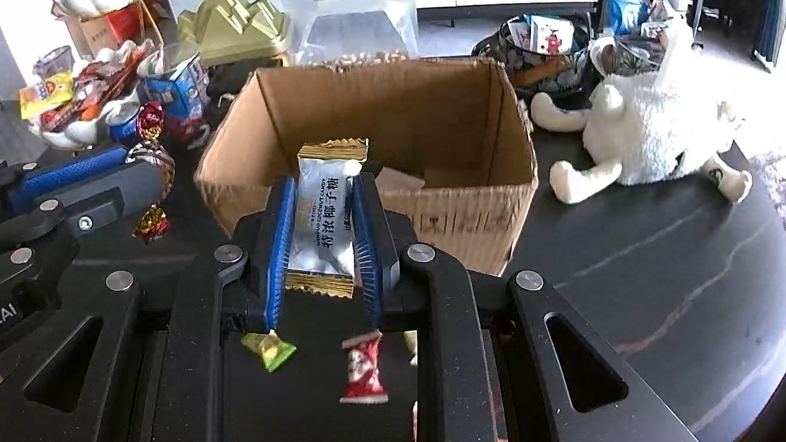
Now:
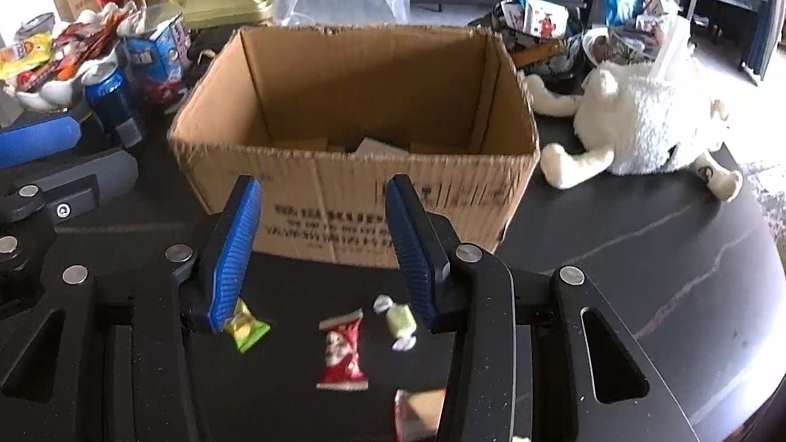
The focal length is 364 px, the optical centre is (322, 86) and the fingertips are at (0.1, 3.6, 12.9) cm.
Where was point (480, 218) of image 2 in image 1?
[487, 241]
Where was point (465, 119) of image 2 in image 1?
[474, 145]
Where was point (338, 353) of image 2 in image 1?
[359, 369]
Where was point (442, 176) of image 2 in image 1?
[447, 207]
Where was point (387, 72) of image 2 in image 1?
[398, 104]
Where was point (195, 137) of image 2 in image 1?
[220, 177]
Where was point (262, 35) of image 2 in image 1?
[277, 76]
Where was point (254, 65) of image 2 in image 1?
[271, 104]
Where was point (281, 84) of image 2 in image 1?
[298, 120]
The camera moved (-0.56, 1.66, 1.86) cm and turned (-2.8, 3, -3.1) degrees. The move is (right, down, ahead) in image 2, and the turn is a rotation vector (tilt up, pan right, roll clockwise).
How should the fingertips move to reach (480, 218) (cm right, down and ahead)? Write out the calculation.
Same point in image 1: (487, 241)
Lens distortion: too large to triangulate
Depth ~ 20.8 cm
Right of the camera ~ 10.2 cm
Down from the camera ~ 8.5 cm
Offset = (right, down, depth) - fingertips = (10.2, 8.5, 20.8) - (0.1, 3.6, 12.9) = (10.1, 4.9, 7.9) cm
Between the fingers? no
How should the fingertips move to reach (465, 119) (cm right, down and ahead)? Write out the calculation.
Same point in image 1: (474, 145)
Lens distortion: too large to triangulate
Depth ~ 34.2 cm
Right of the camera ~ 14.2 cm
Down from the camera ~ 3.3 cm
Offset = (right, down, depth) - fingertips = (14.2, 3.3, 34.2) - (0.1, 3.6, 12.9) = (14.1, -0.3, 21.3) cm
Between the fingers? no
